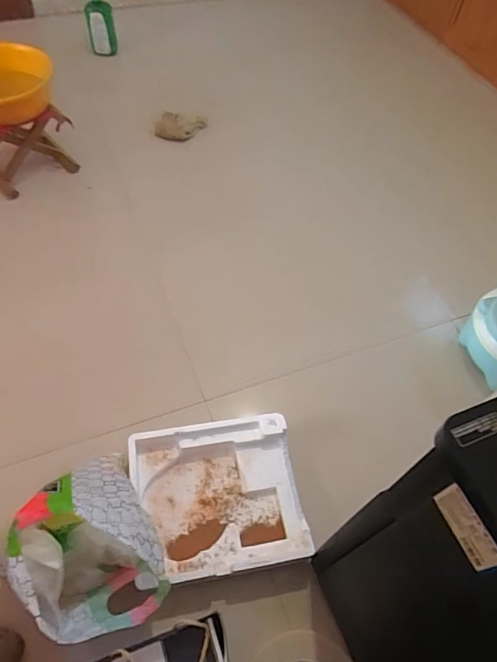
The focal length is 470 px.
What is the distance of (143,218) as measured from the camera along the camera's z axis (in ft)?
6.124

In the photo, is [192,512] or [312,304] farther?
[312,304]

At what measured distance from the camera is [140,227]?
1881 mm

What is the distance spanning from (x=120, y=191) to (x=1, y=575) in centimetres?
132.6

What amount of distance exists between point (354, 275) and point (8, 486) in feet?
6.077

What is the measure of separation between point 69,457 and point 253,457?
0.457 m

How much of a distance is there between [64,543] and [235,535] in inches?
14.43

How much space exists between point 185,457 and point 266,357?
2.870ft

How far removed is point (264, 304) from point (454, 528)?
1.517 m

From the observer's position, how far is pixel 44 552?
0.768 metres

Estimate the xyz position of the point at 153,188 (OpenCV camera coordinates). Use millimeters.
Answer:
(-364, -547, 1793)

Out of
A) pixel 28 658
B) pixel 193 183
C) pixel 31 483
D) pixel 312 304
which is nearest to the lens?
pixel 28 658

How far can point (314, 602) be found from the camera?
38.28 inches

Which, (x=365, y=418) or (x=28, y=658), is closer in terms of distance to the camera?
(x=28, y=658)

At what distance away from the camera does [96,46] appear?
2.329 m

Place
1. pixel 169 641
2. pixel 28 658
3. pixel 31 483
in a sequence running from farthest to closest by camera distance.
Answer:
1. pixel 31 483
2. pixel 28 658
3. pixel 169 641

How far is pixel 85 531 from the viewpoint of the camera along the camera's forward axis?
2.668 feet

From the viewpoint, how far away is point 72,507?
746 millimetres

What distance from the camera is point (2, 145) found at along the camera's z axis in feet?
5.236

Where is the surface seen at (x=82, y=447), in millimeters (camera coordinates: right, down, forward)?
(-413, 289, 1161)

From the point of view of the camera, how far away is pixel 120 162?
174.9 centimetres

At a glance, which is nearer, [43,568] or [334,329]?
[43,568]

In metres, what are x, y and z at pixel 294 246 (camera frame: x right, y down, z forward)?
(0.216, -0.400, 2.204)
